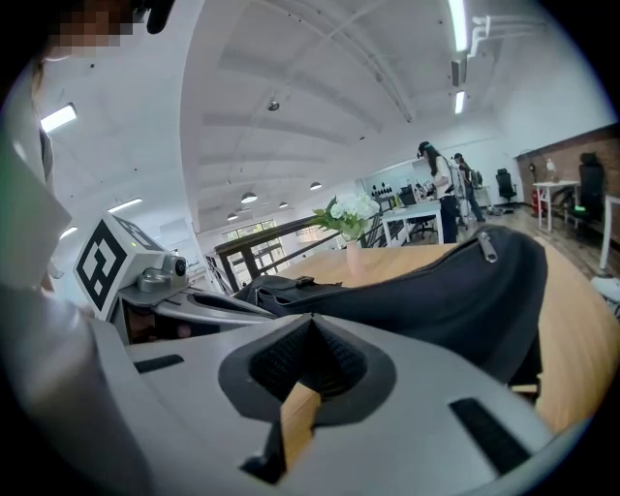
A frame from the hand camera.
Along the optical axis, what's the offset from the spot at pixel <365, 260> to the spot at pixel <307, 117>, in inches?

Around 94.7 in

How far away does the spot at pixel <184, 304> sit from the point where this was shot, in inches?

Around 3.8 in

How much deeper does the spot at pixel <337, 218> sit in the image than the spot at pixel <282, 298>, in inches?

Around 9.6 in

